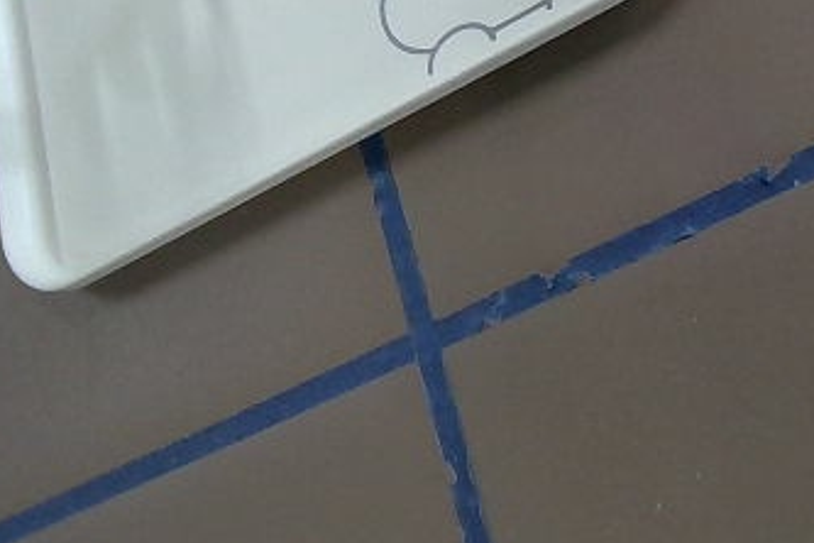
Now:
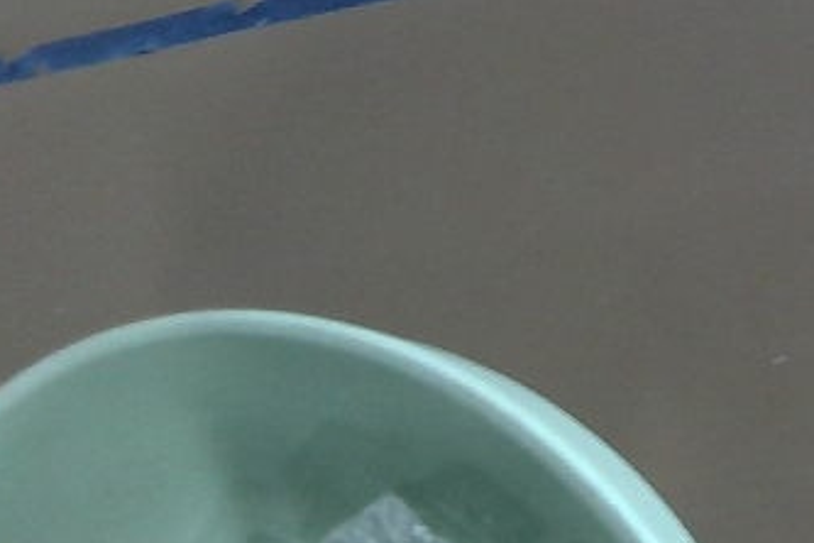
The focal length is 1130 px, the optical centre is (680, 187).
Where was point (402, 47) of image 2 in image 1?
out of view
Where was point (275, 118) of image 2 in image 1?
out of view
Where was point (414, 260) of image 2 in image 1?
out of view
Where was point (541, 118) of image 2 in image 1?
out of view
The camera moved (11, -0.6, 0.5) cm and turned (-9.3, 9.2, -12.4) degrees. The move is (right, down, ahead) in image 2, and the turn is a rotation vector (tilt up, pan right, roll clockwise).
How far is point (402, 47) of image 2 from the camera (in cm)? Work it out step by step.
Match in image 1: out of view, so can't triangulate
Depth by eye ≈ 32.9 cm
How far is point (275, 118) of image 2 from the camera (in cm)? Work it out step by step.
Match in image 1: out of view, so can't triangulate
Depth by eye ≈ 33.5 cm
